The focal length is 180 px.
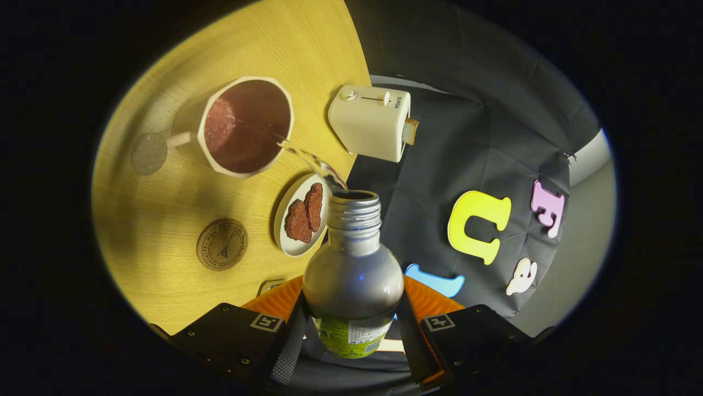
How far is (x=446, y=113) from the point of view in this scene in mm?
680

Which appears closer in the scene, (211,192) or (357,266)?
(357,266)

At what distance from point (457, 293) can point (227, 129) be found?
0.910m

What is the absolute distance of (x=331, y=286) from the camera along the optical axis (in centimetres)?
8.7

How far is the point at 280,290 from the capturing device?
0.347 feet

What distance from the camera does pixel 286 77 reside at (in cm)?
21.6

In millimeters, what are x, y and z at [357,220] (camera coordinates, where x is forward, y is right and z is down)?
(86, 1, 9)

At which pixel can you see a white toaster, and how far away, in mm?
(372, 122), 348 mm

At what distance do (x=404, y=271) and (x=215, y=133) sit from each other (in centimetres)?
72.5

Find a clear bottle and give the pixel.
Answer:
(353, 269)

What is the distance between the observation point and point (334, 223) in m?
0.090

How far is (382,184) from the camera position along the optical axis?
0.691 m

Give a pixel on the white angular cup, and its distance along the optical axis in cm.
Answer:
(246, 126), 15.1 cm

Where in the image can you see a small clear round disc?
(148, 154)

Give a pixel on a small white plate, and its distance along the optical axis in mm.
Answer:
(285, 231), 364 mm

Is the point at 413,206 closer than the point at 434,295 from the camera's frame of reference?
No

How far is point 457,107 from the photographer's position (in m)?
0.673

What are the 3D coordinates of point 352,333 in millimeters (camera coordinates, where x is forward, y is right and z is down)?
(89, -3, 96)

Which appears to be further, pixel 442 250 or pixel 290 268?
pixel 442 250

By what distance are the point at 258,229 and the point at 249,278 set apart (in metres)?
0.125

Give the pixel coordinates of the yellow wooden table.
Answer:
(165, 209)

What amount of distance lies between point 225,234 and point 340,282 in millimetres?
237

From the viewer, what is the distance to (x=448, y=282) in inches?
23.87
